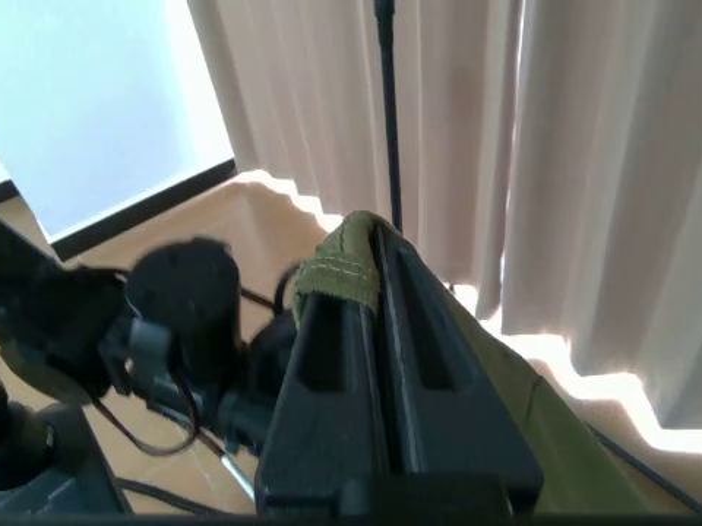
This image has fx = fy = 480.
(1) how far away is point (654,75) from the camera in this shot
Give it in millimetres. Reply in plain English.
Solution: Maybe 701 millimeters.
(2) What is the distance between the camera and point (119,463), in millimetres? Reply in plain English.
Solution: The camera is 1086 millimeters from point (119,463).
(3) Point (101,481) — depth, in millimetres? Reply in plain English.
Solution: That's 509 millimeters.
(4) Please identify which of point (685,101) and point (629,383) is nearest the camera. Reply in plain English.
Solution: Point (685,101), I think.
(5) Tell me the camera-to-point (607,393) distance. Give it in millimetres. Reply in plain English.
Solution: Roughly 1091 millimeters from the viewpoint.
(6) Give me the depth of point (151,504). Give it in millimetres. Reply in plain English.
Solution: Estimated at 989 millimeters.
